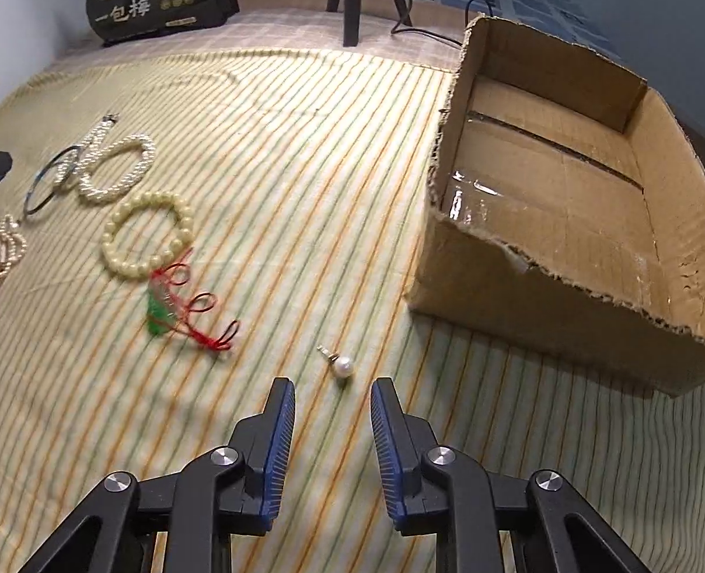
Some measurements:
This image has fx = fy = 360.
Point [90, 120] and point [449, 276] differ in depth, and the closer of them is point [449, 276].
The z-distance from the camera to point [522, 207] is 184 millimeters.
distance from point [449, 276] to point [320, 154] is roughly 125 millimeters
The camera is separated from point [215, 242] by 176 millimeters.
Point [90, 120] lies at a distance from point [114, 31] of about 260 millimeters.
